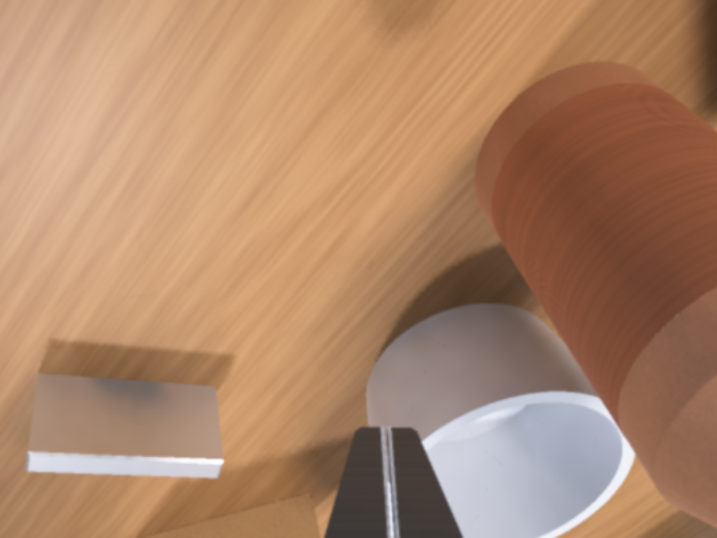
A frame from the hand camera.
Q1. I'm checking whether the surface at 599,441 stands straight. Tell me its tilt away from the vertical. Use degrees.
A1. 6°

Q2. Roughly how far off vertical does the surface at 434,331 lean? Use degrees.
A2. 10°

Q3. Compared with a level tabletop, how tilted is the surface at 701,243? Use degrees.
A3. 90°

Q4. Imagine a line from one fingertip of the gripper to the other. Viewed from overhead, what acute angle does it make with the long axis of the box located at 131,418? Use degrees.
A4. 18°

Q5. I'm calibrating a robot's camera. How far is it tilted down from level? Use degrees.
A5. 50°

